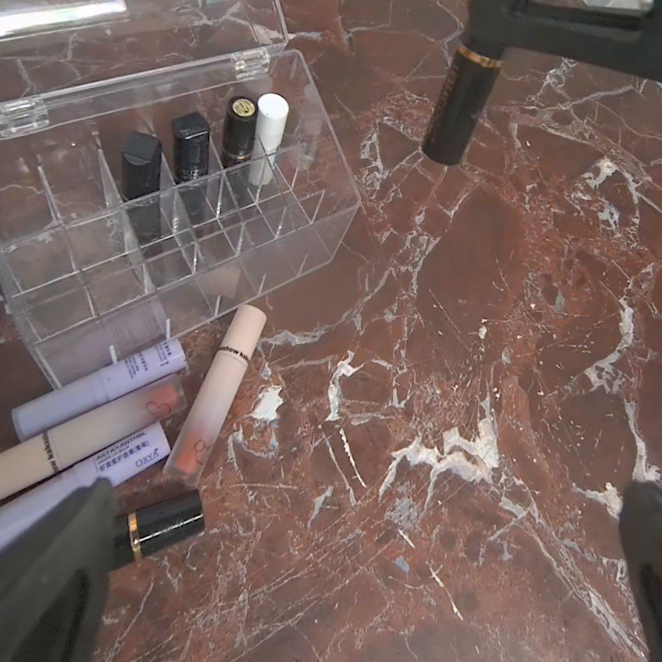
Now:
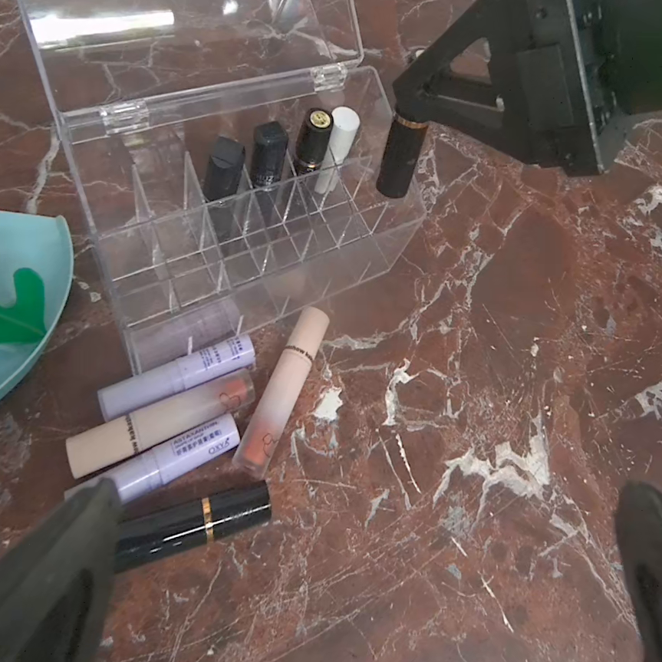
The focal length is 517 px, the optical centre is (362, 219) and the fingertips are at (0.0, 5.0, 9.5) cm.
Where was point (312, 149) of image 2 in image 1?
[238, 140]
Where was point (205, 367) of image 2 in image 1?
[131, 376]
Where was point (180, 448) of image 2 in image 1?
[104, 463]
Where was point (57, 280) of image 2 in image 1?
out of view
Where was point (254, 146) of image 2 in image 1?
[173, 140]
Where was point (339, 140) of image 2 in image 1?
[267, 129]
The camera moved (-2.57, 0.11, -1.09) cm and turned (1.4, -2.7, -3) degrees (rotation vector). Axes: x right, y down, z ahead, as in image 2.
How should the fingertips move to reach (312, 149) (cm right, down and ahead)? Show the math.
Match in image 1: (238, 140)
Lens distortion: small
Corrected for the turn = (238, 140) rotated by (-1.4, 2.7, 3) degrees = (268, 148)
Parallax in x = 268 - 312 = -44 px
Pixels from centre = 268 - 362 = -94 px
Depth = (focal length × move right - pixels from centre × move ahead) / parallax = (517 × (-2.57) - (-94) × (-1.09)) / (-44) = (-1328.69 - 102.46) / (-44) = -1431.15 / (-44) = 32.5 cm
Right of the camera ≈ -3.1 cm
Down from the camera ≈ -4.1 cm
From the fingertips = (right, down, depth) - fingertips = (-3.1, -4.1, 32.5) - (0.0, 5.0, 9.5) = (-3.1, -9.1, 23.0) cm
Between the fingers? no
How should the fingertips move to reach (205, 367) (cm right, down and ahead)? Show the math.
Match in image 1: (131, 376)
Lens distortion: small
Corrected for the turn = (131, 376) rotated by (-1.4, 2.7, 3) degrees = (150, 375)
Parallax in x = 150 - 205 = -55 px
Pixels from centre = 150 - 362 = -212 px
Depth = (focal length × move right - pixels from centre × move ahead) / parallax = (517 × (-2.57) - (-212) × (-1.09)) / (-55) = (-1328.69 - 231.08) / (-55) = -1559.77 / (-55) = 28.4 cm
Right of the camera ≈ -8.7 cm
Down from the camera ≈ 7.7 cm
From the fingertips = (right, down, depth) - fingertips = (-8.7, 7.7, 28.4) - (0.0, 5.0, 9.5) = (-8.7, 2.7, 18.9) cm
Between the fingers? no
